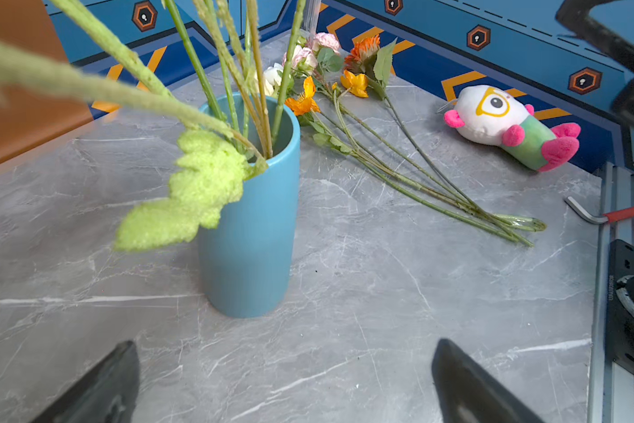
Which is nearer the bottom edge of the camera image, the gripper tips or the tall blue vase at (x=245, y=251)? the gripper tips
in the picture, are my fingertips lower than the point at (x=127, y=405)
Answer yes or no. no
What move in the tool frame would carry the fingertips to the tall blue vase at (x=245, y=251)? left: 0.030 m, down: 0.061 m and forward: 0.128 m
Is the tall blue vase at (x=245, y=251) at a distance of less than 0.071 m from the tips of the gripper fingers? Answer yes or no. no
